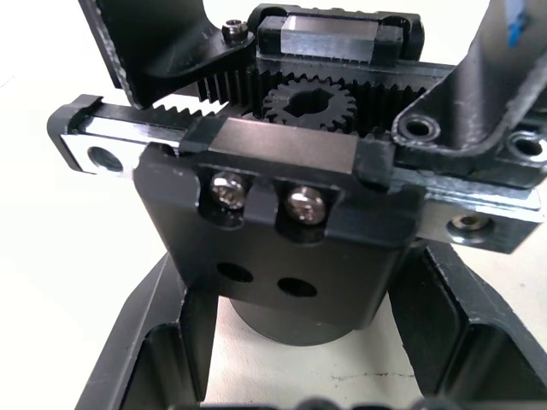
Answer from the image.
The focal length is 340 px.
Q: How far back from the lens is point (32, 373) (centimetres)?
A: approx. 9.1 cm
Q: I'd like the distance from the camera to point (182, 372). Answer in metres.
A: approx. 0.065 m
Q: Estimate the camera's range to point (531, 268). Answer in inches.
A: approx. 4.1 in
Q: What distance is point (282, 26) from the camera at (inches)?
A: approx. 2.8 in
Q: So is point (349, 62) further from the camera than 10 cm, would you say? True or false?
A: false
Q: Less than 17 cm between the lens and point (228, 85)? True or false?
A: true
